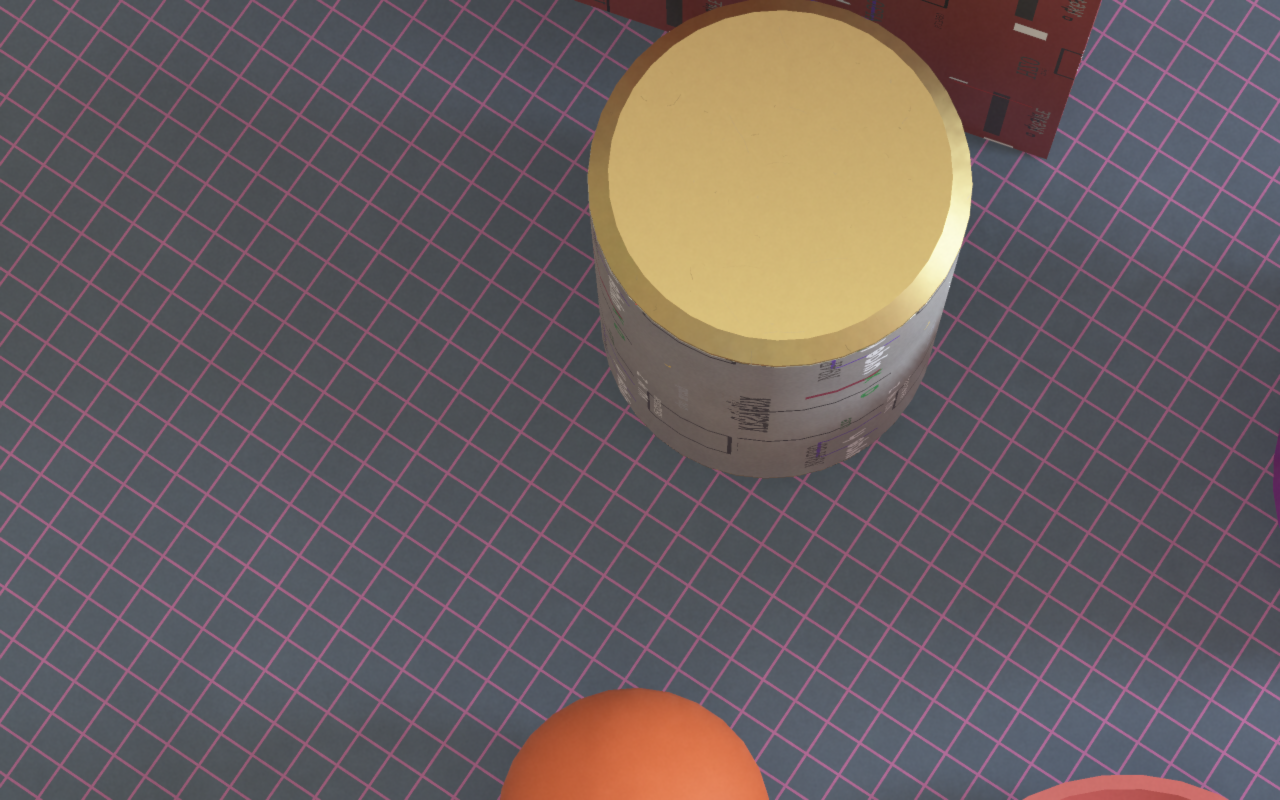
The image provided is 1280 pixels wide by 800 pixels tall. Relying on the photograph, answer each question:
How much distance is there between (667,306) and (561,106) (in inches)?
5.33

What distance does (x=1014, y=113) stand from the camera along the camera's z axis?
2.418 feet

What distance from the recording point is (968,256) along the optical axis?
75.4cm

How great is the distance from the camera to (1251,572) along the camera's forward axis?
73.7 centimetres

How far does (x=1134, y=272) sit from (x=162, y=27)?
22.7 cm

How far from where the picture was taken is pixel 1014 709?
0.730 meters

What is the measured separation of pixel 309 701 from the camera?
0.733 meters

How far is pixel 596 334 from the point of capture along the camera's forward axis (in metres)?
0.751

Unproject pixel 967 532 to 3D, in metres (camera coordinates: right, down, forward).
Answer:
(0.072, 0.029, 0.740)

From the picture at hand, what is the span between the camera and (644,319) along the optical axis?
2.127 ft

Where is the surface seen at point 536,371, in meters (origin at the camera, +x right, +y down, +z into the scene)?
(-0.023, -0.006, 0.749)

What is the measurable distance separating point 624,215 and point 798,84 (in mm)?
42

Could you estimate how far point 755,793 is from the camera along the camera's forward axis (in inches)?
27.01

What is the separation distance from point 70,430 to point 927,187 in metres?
0.215

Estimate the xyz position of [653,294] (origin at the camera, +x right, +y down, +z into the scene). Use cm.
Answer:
(0.3, -2.0, 64.0)

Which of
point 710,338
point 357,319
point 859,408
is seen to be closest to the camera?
point 710,338

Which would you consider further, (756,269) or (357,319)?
(357,319)

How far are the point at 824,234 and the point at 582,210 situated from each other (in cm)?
12.7

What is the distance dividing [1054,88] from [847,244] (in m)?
0.094

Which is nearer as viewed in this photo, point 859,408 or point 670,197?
point 670,197

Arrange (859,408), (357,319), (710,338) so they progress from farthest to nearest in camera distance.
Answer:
(357,319), (859,408), (710,338)

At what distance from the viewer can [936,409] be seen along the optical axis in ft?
2.448
